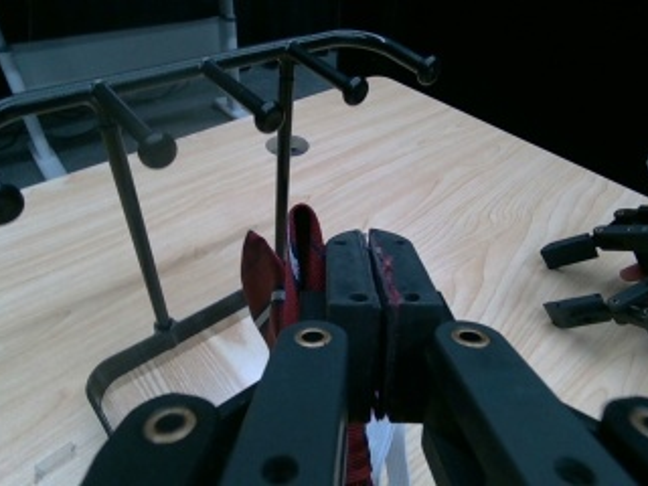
### For this image, determine the depth of the spot at [102, 169].
(A) 9.8 cm (B) 44.5 cm (C) 20.9 cm
(B) 44.5 cm

### distance camera the spot at [298, 102]
(A) 58.4 cm (B) 36.2 cm
(A) 58.4 cm

### Is the spot at [509, 446] out past 4 cm from the camera?
(A) No (B) Yes
(B) Yes

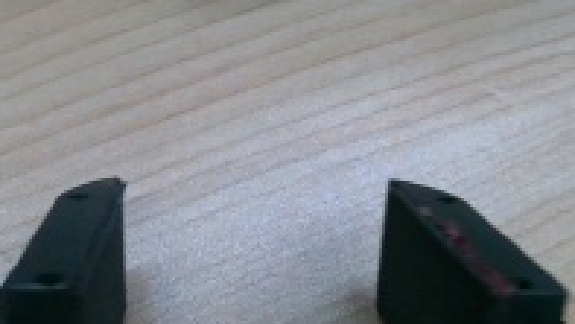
### For this image, determine the depth of the spot at [272, 94].
(A) 6.7 cm (B) 13.5 cm (C) 27.4 cm
(B) 13.5 cm

### distance camera the spot at [407, 150]
(A) 13.1 cm (B) 22.1 cm
(A) 13.1 cm

### Is the spot at [217, 77] out past 7 cm from the camera?
(A) No (B) Yes
(B) Yes

